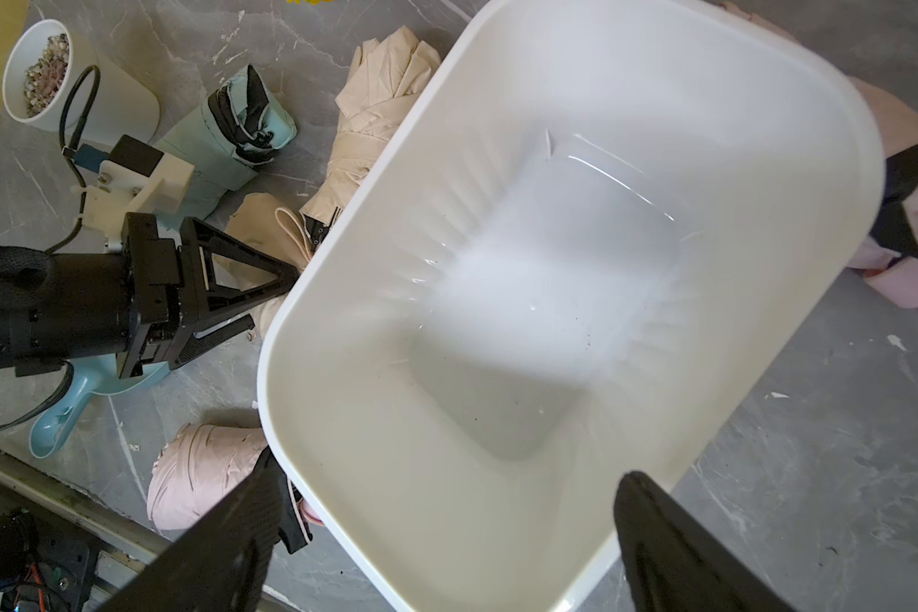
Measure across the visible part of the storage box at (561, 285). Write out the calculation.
Physical size ≈ 25.0 cm
Opposite edges: (367, 576), (740, 19)
Apparent size = √((740 − 367)² + (576 − 19)²) = 670 px
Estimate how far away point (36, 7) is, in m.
0.520
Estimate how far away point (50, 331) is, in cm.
20.1
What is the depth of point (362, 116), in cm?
27.9
